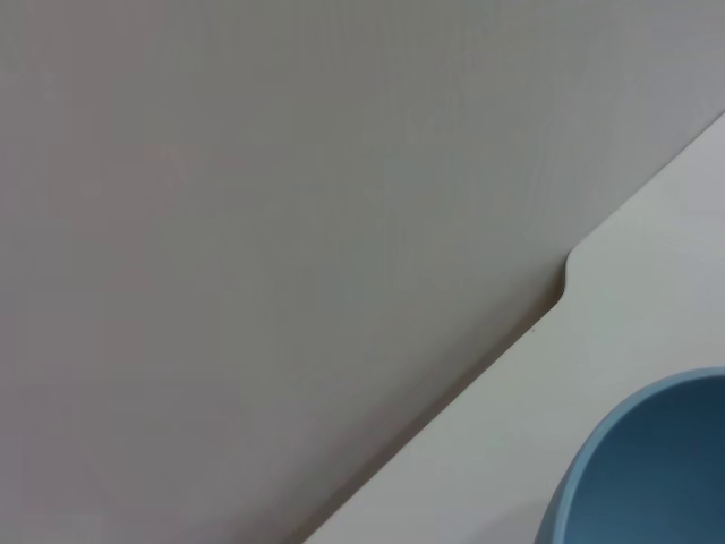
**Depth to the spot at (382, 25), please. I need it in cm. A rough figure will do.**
29 cm

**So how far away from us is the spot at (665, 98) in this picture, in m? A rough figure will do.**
0.50 m

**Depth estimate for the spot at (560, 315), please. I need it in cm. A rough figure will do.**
44 cm

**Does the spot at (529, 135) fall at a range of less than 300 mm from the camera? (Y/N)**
N

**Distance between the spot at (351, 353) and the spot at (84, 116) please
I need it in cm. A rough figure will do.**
19 cm

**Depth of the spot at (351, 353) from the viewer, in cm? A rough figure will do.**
37 cm

